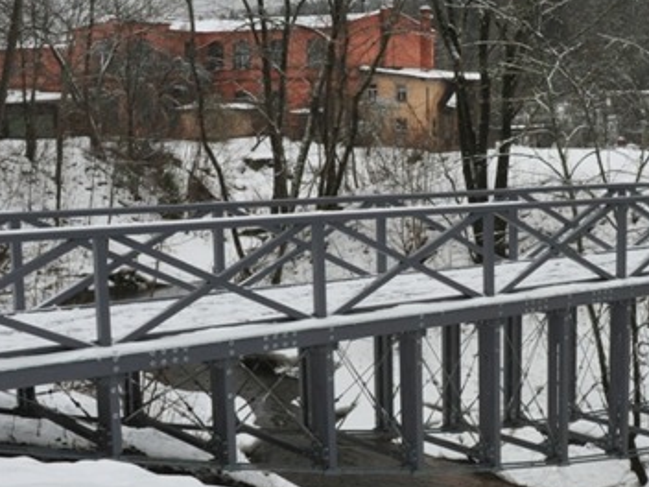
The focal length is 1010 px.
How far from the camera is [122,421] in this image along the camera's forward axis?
8.49 meters

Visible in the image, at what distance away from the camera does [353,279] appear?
10990 millimetres

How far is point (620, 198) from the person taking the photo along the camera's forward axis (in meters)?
10.3

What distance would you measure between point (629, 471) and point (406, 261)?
31.9ft

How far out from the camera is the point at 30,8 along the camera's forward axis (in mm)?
30624

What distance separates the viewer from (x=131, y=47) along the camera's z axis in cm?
3753

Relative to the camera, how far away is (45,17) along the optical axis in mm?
32526

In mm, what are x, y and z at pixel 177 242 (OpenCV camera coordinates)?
(-4161, -16, 29770)

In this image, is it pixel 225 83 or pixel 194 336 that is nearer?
pixel 194 336

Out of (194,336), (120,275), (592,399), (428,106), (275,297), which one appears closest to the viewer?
(194,336)

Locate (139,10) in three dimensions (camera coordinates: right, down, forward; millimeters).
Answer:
(-6498, -8259, 37178)

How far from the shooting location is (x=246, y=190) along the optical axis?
34.5 meters

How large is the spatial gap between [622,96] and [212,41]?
26933 millimetres

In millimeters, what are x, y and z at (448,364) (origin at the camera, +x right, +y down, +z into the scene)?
(1359, 1321, 10980)

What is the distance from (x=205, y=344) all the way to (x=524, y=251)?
14677mm

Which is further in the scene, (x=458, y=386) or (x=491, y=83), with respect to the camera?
(x=491, y=83)

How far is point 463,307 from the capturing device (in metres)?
9.36

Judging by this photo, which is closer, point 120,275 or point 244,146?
point 120,275

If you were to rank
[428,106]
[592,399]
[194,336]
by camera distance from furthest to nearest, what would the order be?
[428,106] → [592,399] → [194,336]

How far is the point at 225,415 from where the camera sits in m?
8.64

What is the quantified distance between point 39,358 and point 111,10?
103 ft

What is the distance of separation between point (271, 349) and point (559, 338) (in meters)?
3.27

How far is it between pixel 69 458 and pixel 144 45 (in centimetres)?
3216
